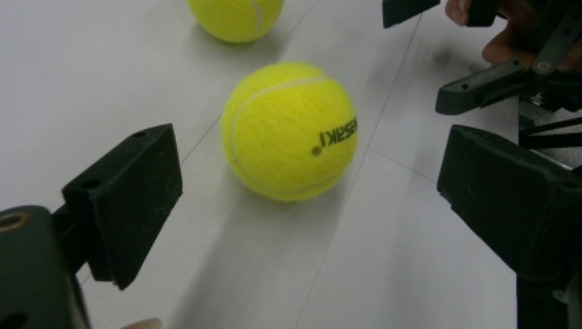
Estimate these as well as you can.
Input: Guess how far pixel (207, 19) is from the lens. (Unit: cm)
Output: Pixel (207, 19) sits about 18.8 cm away.
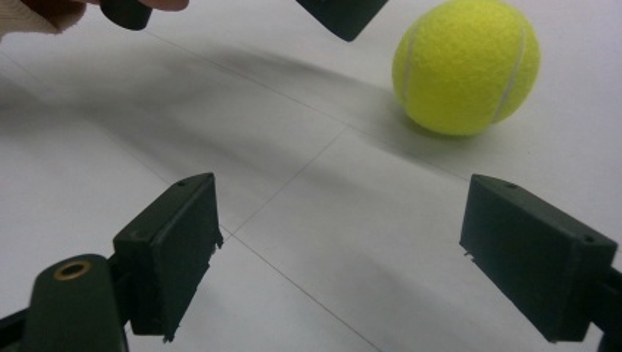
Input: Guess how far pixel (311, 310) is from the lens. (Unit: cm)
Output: Pixel (311, 310) sits about 11.9 cm away.
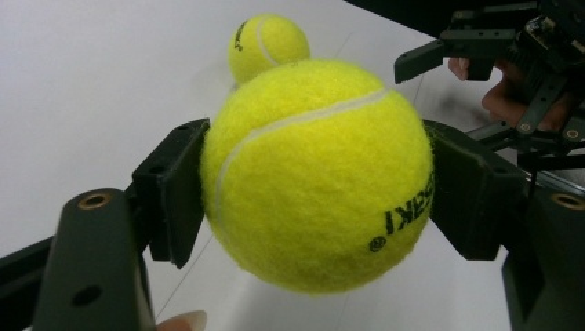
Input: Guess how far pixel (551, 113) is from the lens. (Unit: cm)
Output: Pixel (551, 113) sits about 19.2 cm away.
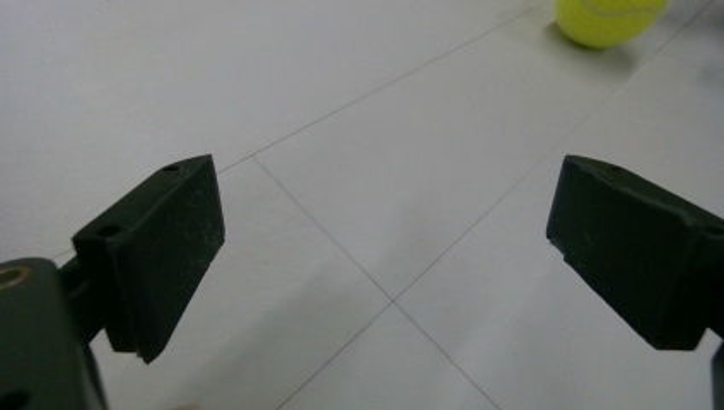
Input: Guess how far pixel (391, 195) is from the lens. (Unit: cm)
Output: Pixel (391, 195) sits about 16.2 cm away.
